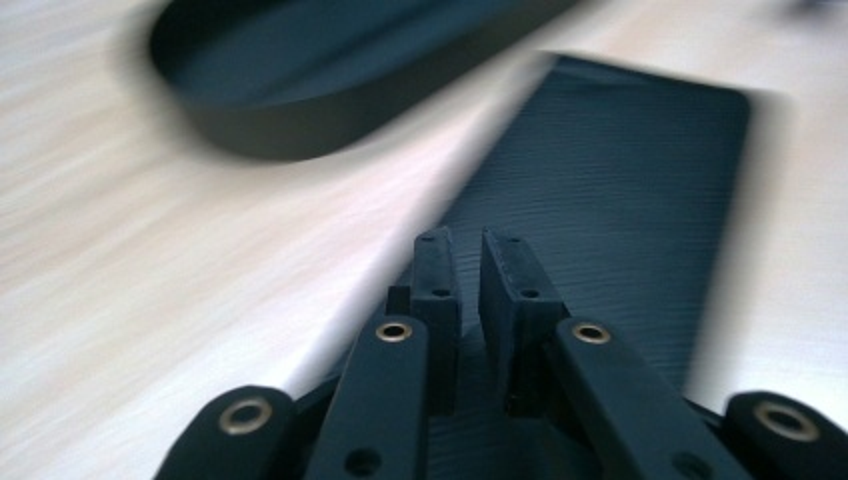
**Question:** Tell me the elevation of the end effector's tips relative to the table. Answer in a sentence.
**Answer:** I'd estimate 35 millimetres.

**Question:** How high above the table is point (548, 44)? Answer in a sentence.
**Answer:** Its height is 0 millimetres.

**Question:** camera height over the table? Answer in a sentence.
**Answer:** The camera is at 131 millimetres.

